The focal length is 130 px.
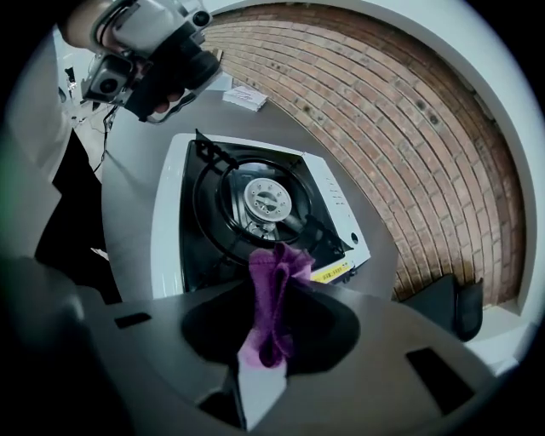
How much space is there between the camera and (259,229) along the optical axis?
14.8cm

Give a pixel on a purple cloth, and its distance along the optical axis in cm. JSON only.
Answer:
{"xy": [277, 272], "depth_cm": 9.5}

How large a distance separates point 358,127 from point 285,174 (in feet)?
1.741

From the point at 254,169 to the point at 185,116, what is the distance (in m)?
0.380

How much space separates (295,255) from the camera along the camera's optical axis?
105 millimetres

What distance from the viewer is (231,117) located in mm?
388

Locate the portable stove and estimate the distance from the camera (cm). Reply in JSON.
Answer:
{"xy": [166, 230], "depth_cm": 10.6}

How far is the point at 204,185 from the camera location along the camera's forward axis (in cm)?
14.3

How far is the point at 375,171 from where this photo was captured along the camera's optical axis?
46.0 cm

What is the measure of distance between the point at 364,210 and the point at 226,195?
0.541 m

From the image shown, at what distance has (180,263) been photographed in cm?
9.8

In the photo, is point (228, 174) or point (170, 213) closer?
point (170, 213)

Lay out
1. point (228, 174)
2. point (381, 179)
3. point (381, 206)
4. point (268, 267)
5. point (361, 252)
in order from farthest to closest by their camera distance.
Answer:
point (381, 206)
point (381, 179)
point (361, 252)
point (228, 174)
point (268, 267)

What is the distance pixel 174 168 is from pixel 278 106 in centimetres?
80.7

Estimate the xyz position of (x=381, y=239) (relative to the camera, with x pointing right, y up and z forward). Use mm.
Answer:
(451, -98, 427)

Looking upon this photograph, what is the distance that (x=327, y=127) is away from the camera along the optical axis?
52.9cm

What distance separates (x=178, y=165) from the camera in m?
0.139

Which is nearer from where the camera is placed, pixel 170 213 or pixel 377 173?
pixel 170 213

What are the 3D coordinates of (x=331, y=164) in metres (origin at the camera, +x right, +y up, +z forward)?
(0.268, 0.224, 0.514)
